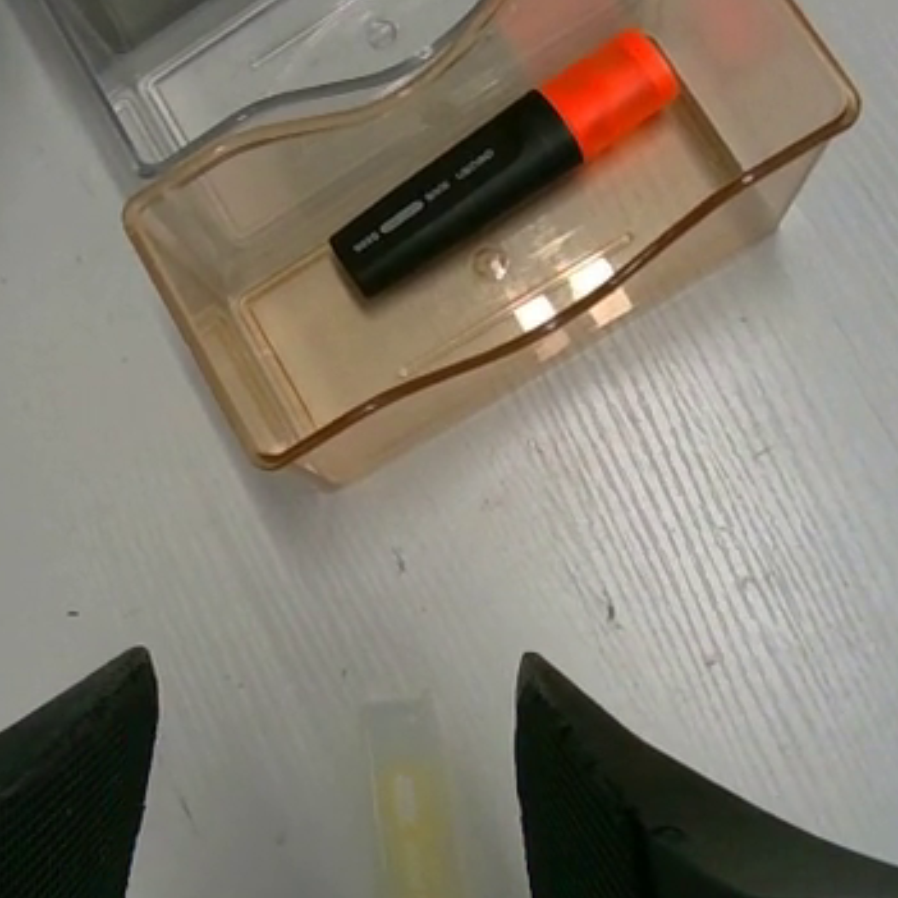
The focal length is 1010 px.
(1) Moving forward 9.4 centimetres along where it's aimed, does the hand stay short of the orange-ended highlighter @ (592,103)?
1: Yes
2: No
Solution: 1
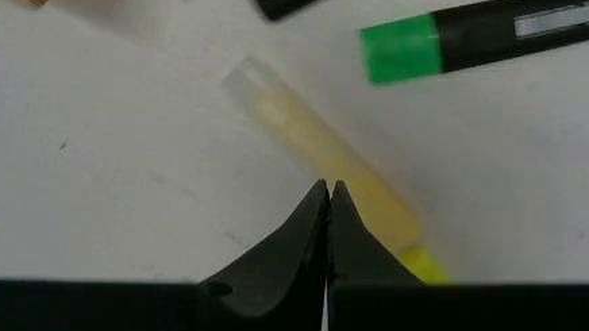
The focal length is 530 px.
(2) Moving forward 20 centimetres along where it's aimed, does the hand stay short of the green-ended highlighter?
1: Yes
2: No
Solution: 2
